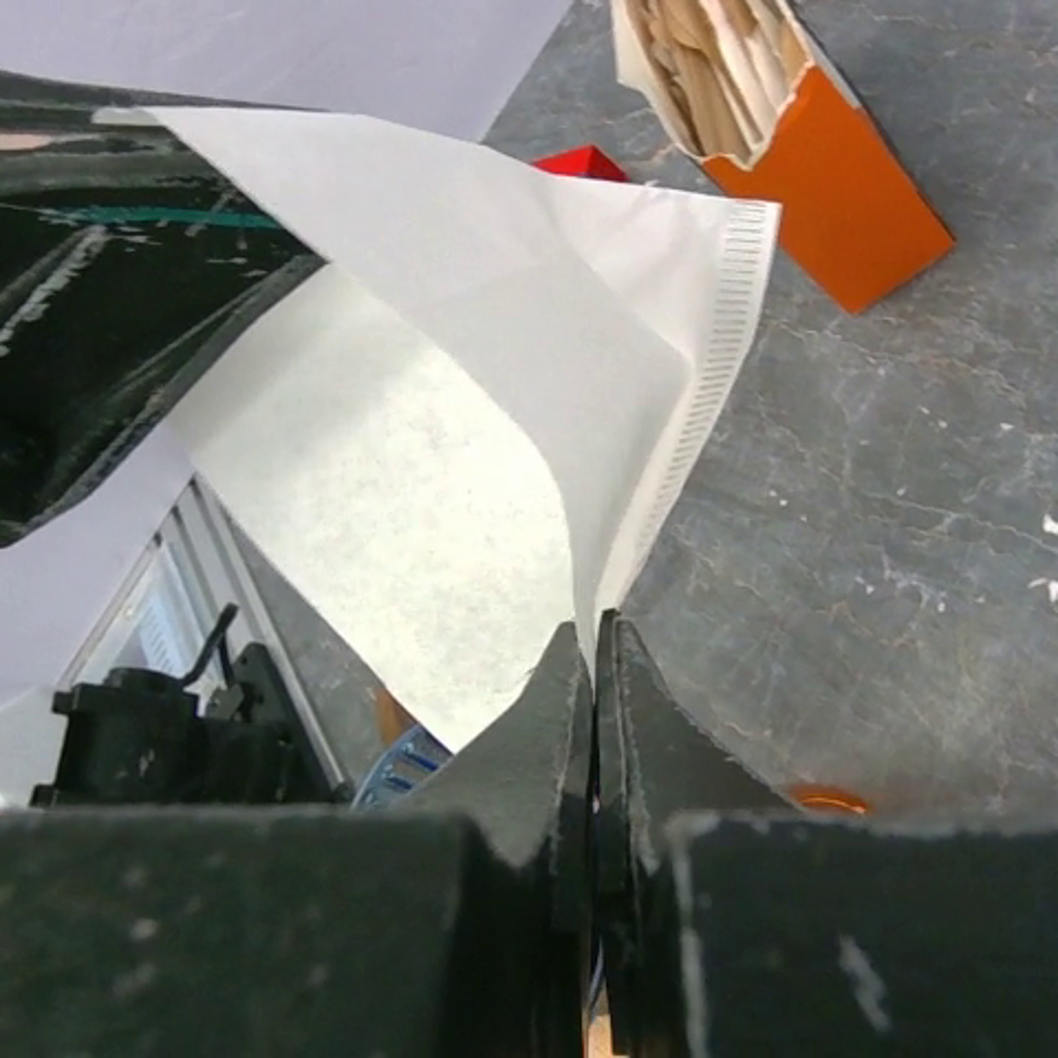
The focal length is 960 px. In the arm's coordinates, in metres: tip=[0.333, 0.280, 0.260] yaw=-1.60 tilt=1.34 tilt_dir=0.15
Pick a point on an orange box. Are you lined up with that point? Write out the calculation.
Orange box: pixel (719, 56)
Where the gripper would land if it went straight down: (1028, 795)
Gap right in the picture ≈ -0.043 m
Gap up in the picture ≈ 0.280 m
Picture right, in the arm's axes = (cos(yaw), sin(yaw)) = (cos(-1.60), sin(-1.60)) = (-0.029, -1.000)
Picture up, in the arm's axes = (-sin(yaw), cos(yaw)) = (1.000, -0.029)
Move = gap right · picture right + gap up · picture up = -0.043 · (-0.029, -1.000) + 0.280 · (1.000, -0.029) = (0.281, 0.035) m
New position = tip + move = (0.333, 0.280) + (0.281, 0.035) = (0.614, 0.315) m
Distance to move = √(0.281² + 0.035²) = 0.283 m
Lined up (within 0.02 m)? 0.283 ≥ 0.02, so no
